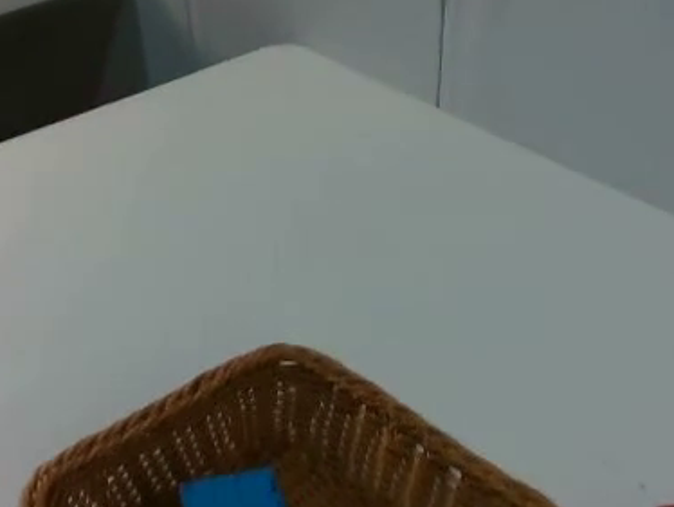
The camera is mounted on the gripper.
Checking: how far is the point at (45, 334) from my camera right now? It's 74.2cm away.
Which sits in front relative to the camera, the point at (449, 217) or the point at (512, 381)? Going with the point at (512, 381).
Who's farther from the camera here, the point at (65, 329) or the point at (150, 40)? The point at (150, 40) is farther.
